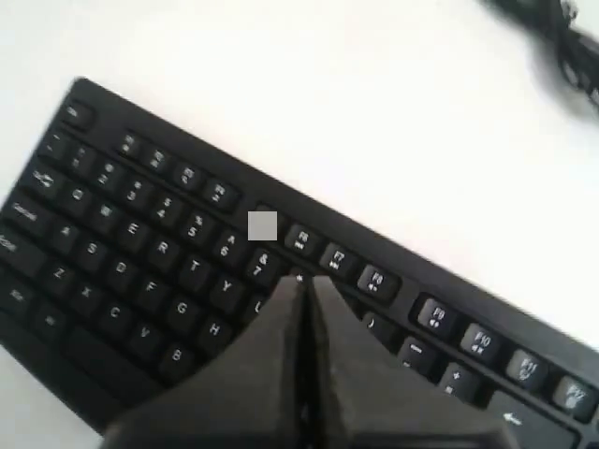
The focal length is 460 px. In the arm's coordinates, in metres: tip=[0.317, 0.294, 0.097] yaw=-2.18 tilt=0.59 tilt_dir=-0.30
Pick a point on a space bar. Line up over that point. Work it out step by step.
Space bar: pixel (117, 374)
Going straight down, the gripper lands at: (341, 319)
Offset right in the picture ≈ -0.108 m
Offset up in the picture ≈ -0.028 m
Picture right, in the arm's axes = (cos(yaw), sin(yaw)) = (cos(-2.18), sin(-2.18)) = (-0.572, -0.820)
Picture up, in the arm's axes = (-sin(yaw), cos(yaw)) = (0.820, -0.572)
Move = offset right × picture right + offset up × picture up = -0.108 × (-0.572, -0.820) + (-0.028) × (0.820, -0.572) = (0.039, 0.105) m
Goal = tip + move = (0.317, 0.294) + (0.039, 0.105) = (0.356, 0.399) m
Distance to move = √(0.039² + 0.105²) = 0.112 m
Lined up before moving (within 0.02 m)? 0.112 ≥ 0.02, so no
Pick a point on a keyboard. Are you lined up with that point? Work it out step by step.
Keyboard: pixel (134, 275)
Going straight down, the gripper lands at: (341, 319)
Offset right in the picture ≈ -0.101 m
Offset up in the picture ≈ 0.019 m
Picture right, in the arm's axes = (cos(yaw), sin(yaw)) = (cos(-2.18), sin(-2.18)) = (-0.572, -0.820)
Picture up, in the arm's axes = (-sin(yaw), cos(yaw)) = (0.820, -0.572)
Move = offset right × picture right + offset up × picture up = -0.101 × (-0.572, -0.820) + 0.019 × (0.820, -0.572) = (0.073, 0.072) m
Goal = tip + move = (0.317, 0.294) + (0.073, 0.072) = (0.390, 0.366) m
Distance to move = √(0.073² + 0.072²) = 0.103 m
Lined up (within 0.02 m)? 0.103 ≥ 0.02, so no
